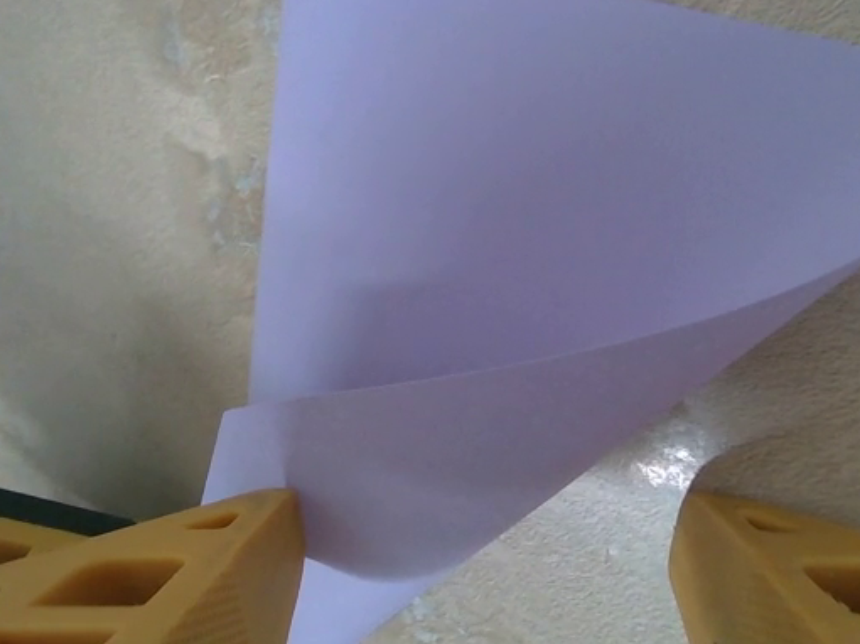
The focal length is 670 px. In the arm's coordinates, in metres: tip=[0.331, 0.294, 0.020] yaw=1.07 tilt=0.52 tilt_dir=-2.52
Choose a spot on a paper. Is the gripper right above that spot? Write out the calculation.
Paper: pixel (552, 198)
Where the gripper would land: (507, 504)
Error right in the picture ≈ 0.006 m
Error up in the picture ≈ 0.045 m
Picture right, in the arm's axes = (cos(yaw), sin(yaw)) = (cos(1.07), sin(1.07)) = (0.480, 0.877)
Picture up, in the arm's axes = (-sin(yaw), cos(yaw)) = (-0.877, 0.480)
Move = error right × picture right + error up × picture up = 0.006 × (0.480, 0.877) + 0.045 × (-0.877, 0.480) = (-0.037, 0.027) m
Goal = tip + move = (0.331, 0.294) + (-0.037, 0.027) = (0.294, 0.321) m
Length of the move = √((-0.037)² + 0.027²) = 0.046 m
Lined up (within 0.02 m)? 0.046 ≥ 0.02, so no
